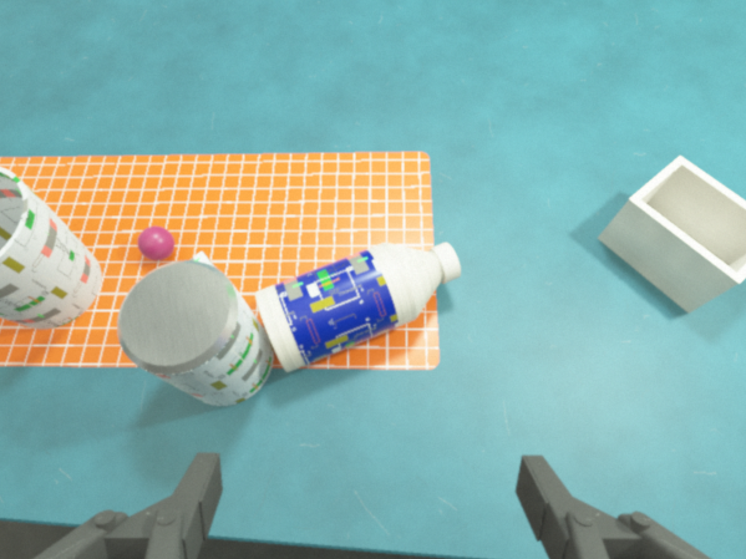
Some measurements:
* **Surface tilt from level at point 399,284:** 26°
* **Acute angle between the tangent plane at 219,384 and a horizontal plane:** 90°
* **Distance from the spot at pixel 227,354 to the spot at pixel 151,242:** 16.8 centimeters
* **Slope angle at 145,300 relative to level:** 0°
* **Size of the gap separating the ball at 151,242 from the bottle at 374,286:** 10.3 centimeters
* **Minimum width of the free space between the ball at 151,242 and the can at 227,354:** 7.3 centimeters
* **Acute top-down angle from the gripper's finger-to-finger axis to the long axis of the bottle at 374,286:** 23°
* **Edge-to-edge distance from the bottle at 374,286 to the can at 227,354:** 0.6 centimeters
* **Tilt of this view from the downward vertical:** 25°
